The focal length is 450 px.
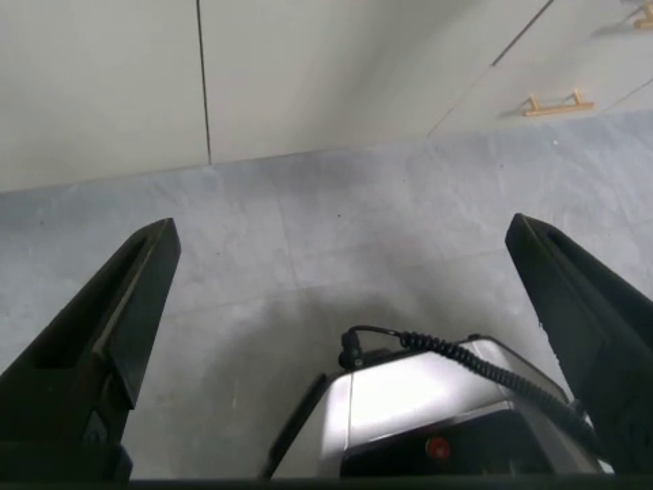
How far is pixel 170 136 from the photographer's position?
0.60 m

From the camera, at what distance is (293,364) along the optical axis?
2.472ft

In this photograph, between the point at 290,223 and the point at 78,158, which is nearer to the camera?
the point at 78,158

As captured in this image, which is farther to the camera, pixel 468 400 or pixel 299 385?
pixel 299 385

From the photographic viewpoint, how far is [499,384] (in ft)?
1.85

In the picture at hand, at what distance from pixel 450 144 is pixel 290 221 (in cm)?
38.7

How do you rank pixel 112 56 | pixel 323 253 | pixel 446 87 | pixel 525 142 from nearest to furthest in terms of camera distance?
pixel 112 56
pixel 446 87
pixel 323 253
pixel 525 142

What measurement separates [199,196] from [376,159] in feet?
1.15

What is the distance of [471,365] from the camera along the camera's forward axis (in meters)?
0.56

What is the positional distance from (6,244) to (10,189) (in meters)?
0.13

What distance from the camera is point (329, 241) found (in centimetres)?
82.4

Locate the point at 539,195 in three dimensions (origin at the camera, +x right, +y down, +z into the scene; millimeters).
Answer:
(448, -105, 956)

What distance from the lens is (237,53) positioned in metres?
0.48

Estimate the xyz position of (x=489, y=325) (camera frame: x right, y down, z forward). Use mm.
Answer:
(305, 153, 849)

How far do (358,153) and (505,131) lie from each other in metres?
0.35

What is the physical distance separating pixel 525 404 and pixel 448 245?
0.37m

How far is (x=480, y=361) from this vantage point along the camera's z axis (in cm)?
57.2

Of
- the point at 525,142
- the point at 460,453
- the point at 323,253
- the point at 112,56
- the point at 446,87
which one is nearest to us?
the point at 112,56

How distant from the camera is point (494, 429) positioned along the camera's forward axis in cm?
55.6

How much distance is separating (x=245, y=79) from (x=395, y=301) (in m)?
0.47

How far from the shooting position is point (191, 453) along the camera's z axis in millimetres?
685

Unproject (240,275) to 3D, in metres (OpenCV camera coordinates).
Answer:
(-0.152, 0.053, 0.774)

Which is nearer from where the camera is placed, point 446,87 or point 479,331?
point 446,87
